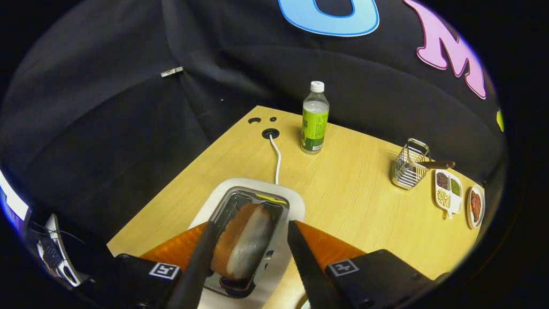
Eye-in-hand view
1. How far does the spot at pixel <234, 186> sit from the spot at pixel <201, 99> (centimeters)? Reply in plain English.
Somewhere around 73.4 centimeters.
2. How far is the spot at pixel <321, 52> to the spot at pixel <184, 61> (centimeters)? Reply in plain English.
It comes to 60.1 centimeters.
3. depth check: the spot at pixel <184, 61> vs the spot at pixel <321, 52>, which is farther
Reply in plain English.
That would be the spot at pixel <184, 61>.
4. Is the spot at pixel <234, 186> less than 47 centimeters from the camera?
Yes
